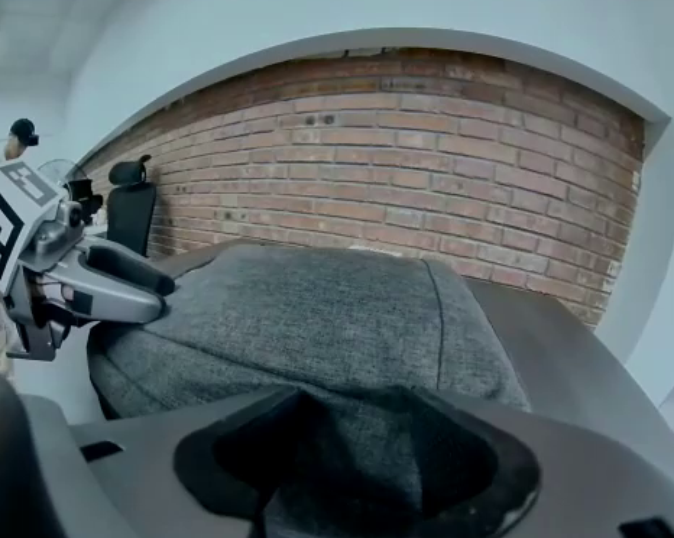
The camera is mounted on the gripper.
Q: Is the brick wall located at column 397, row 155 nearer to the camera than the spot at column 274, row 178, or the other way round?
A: The brick wall located at column 397, row 155.
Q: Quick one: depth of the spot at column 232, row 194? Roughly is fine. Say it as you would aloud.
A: Eight hundred fifty-eight millimetres.
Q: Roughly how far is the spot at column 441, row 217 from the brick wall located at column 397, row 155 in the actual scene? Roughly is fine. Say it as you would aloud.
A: Two hundred twenty-six millimetres.
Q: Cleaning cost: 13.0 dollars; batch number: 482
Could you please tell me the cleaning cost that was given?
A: The cleaning cost given is 13.0 dollars.
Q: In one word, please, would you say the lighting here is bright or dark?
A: Bright
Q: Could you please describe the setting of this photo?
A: It is an indoor room with white walls and a section of exposed red brick.
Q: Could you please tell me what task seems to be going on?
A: Robotic grippers seem to be handling a piece of fabric, perhaps to fold or straighten it.
